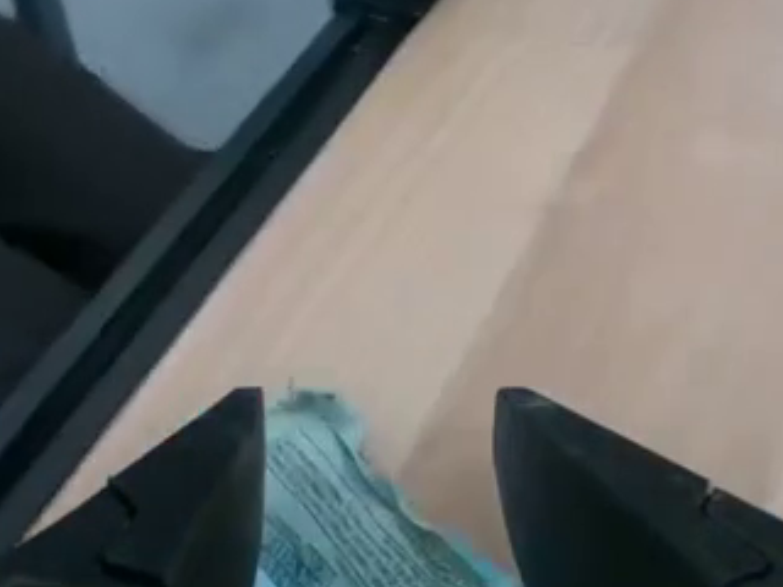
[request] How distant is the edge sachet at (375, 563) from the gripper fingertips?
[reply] Approximately 0.020m.
